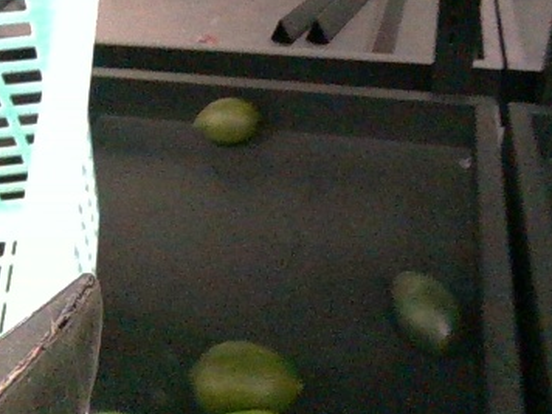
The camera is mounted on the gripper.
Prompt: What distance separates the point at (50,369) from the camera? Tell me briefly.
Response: 0.085 meters from the camera.

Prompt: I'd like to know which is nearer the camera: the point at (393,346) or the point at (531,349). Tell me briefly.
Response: The point at (531,349).

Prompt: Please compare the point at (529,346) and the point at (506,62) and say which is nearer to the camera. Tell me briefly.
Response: It's the point at (529,346).

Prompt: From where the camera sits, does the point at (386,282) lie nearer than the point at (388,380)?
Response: no

